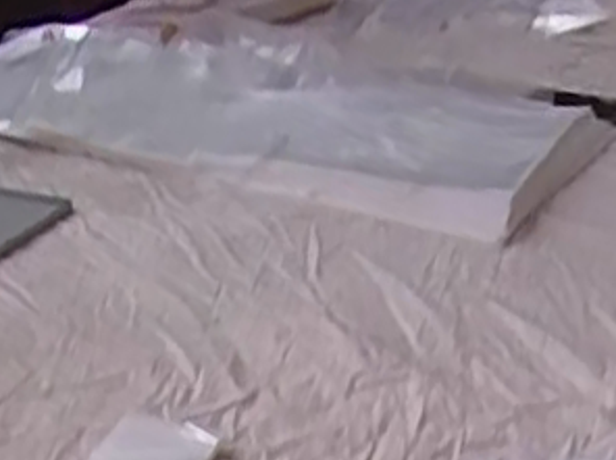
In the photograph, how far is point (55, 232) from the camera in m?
0.993

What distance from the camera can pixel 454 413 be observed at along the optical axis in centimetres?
73.0

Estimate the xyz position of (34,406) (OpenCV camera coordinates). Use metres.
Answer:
(-0.169, 0.109, 0.743)

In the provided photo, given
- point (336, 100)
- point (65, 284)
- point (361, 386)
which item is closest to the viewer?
point (361, 386)

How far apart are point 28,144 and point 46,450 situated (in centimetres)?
49.0

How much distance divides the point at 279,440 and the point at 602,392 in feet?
0.654

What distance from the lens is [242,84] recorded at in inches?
50.70

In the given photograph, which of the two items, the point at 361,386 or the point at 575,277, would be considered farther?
the point at 575,277

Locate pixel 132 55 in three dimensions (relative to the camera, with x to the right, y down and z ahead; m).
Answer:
(-0.193, -0.192, 1.350)

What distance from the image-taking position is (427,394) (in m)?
0.739

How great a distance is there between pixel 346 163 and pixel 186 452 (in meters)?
0.454

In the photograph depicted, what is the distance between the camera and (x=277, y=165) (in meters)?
1.075

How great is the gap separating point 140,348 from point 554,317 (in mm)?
280

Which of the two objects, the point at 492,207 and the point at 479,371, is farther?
the point at 492,207

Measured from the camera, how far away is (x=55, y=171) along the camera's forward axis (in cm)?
109.0

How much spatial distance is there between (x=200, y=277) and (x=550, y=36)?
0.851 m

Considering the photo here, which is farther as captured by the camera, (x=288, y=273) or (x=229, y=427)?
(x=288, y=273)

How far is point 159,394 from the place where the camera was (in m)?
0.757

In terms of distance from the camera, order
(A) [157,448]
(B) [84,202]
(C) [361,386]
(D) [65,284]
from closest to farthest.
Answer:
1. (A) [157,448]
2. (C) [361,386]
3. (D) [65,284]
4. (B) [84,202]

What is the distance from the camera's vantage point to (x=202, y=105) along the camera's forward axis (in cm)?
123.9

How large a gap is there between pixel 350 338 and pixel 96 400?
0.566 feet

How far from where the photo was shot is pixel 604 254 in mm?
938

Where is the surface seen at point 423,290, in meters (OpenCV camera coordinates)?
(0.084, 0.044, 0.894)
